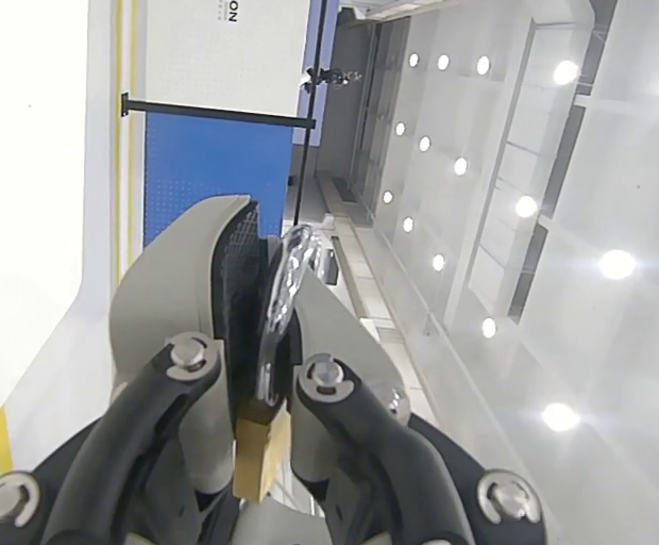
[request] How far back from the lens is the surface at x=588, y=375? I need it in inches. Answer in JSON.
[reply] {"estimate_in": 328.5}
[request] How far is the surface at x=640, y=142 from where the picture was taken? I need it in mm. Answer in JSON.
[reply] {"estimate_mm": 7897}
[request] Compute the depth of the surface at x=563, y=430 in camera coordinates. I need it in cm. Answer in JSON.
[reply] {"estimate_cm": 860.8}
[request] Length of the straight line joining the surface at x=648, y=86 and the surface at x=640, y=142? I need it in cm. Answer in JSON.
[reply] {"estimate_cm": 81.5}
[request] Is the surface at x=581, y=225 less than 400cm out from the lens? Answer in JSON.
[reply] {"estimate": false}
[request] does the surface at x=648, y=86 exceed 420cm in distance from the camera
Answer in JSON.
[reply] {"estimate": true}
